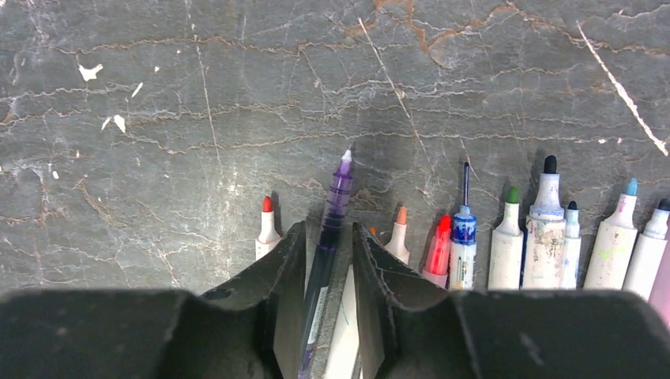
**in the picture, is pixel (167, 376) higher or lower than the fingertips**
Lower.

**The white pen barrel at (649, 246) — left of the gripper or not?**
Nope.

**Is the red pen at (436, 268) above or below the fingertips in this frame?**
Below.

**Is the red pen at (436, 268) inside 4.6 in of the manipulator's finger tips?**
Yep.

